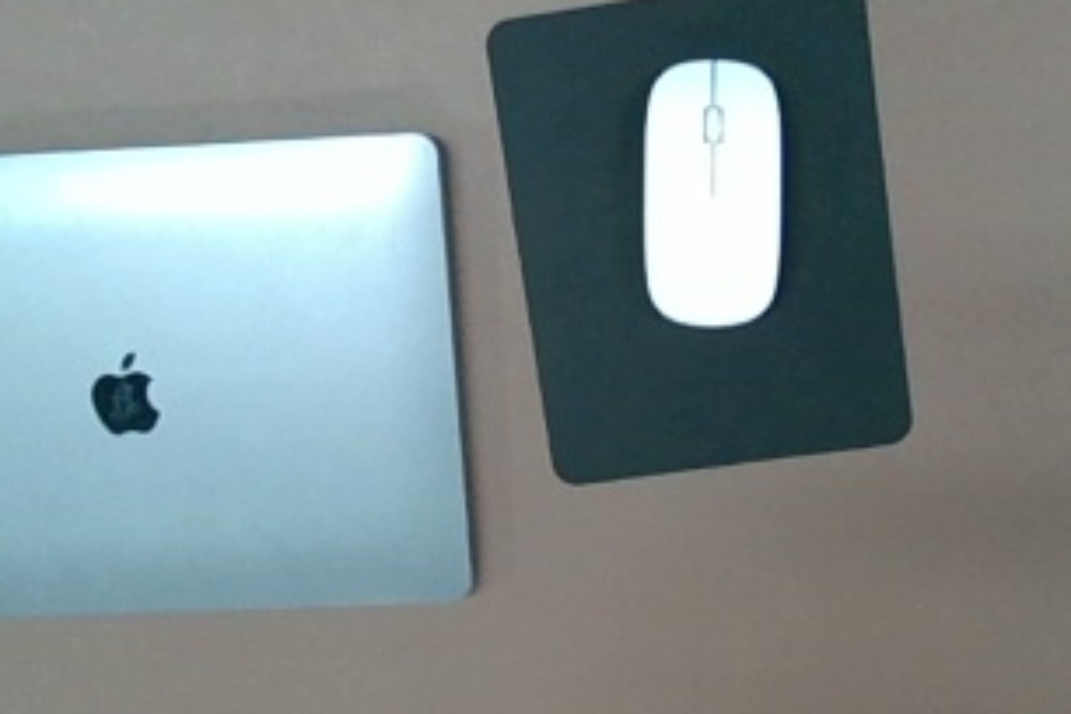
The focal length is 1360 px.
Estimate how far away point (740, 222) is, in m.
0.580
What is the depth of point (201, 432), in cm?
61.3
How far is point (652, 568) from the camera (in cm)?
62.9
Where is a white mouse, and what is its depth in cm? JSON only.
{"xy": [712, 106], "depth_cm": 56.8}
